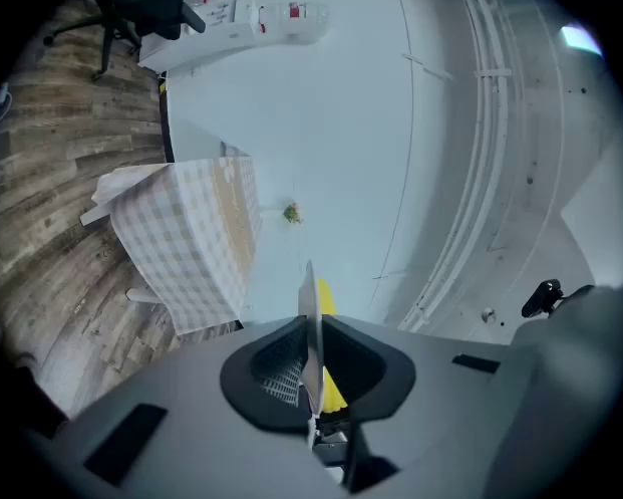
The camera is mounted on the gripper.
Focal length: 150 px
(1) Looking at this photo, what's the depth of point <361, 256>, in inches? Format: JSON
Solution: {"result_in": 67.6}
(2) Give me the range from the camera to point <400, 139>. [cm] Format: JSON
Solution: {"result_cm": 106.4}
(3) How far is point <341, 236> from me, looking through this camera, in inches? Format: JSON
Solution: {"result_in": 60.1}
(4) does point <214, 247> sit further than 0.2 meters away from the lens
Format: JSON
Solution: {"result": true}
